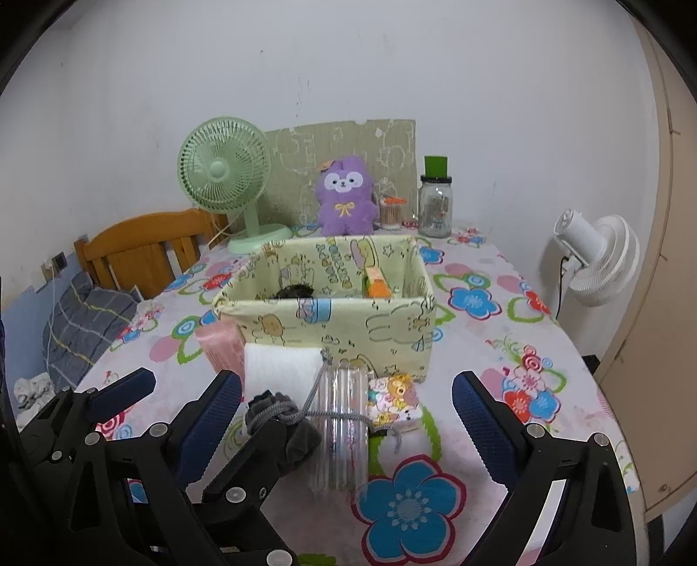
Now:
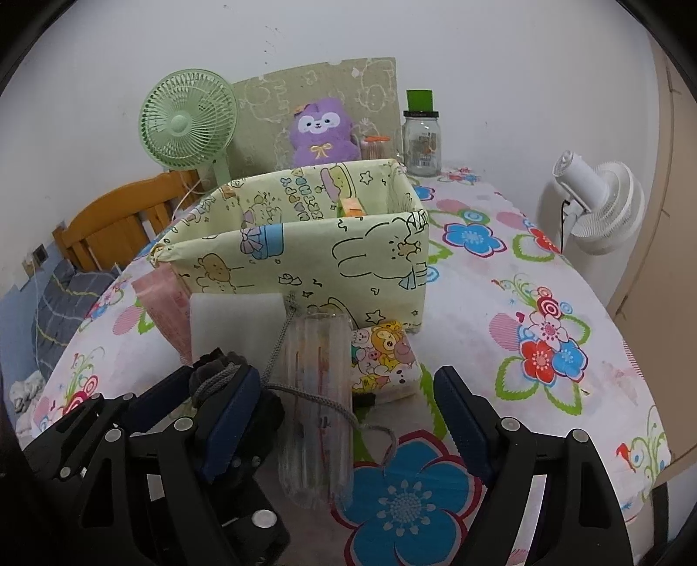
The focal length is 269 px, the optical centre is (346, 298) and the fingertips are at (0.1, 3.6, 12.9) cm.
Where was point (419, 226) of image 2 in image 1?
[430, 308]
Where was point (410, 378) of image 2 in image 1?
[414, 416]
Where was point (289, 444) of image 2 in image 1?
[322, 458]
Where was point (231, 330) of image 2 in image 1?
[279, 375]
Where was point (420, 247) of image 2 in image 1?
[429, 322]
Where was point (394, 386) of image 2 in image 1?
[403, 421]
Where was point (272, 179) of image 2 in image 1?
[309, 244]
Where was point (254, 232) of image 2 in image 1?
[308, 303]
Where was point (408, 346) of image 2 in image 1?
[415, 393]
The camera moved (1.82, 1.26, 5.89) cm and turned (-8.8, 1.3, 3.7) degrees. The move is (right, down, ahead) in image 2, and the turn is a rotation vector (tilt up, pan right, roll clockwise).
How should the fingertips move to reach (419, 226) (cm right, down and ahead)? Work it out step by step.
Same point in image 1: (430, 308)
Lens distortion: too large to triangulate
Depth ≈ 14.2 cm
Right of the camera ≈ 4.1 cm
Down from the camera ≈ -4.0 cm
From the fingertips = (right, down, depth) - fingertips = (4.1, -4.0, 14.2) - (0.1, 3.6, 12.9) = (4.0, -7.6, 1.3) cm
If I closed now, would that point be between the fingertips? no
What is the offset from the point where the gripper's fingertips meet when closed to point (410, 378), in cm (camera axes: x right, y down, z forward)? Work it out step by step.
Same point in image 1: (414, 416)
Lens distortion: too large to triangulate
Depth ≈ 14.9 cm
Right of the camera ≈ 3.7 cm
Down from the camera ≈ 4.7 cm
From the fingertips = (right, down, depth) - fingertips = (3.7, 4.7, 14.9) - (0.1, 3.6, 12.9) = (3.6, 1.1, 2.0) cm
If I closed now, would that point be between the fingertips? no
